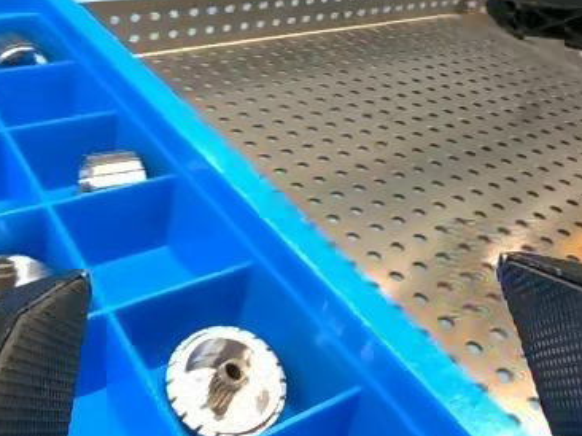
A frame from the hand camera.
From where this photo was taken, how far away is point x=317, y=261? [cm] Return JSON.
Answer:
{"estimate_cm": 18.5}
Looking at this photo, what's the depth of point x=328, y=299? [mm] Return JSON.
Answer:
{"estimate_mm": 179}
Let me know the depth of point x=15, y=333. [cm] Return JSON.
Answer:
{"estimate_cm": 7.4}
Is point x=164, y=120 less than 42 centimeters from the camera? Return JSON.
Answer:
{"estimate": true}
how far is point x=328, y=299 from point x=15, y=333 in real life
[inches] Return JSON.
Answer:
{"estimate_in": 4.5}
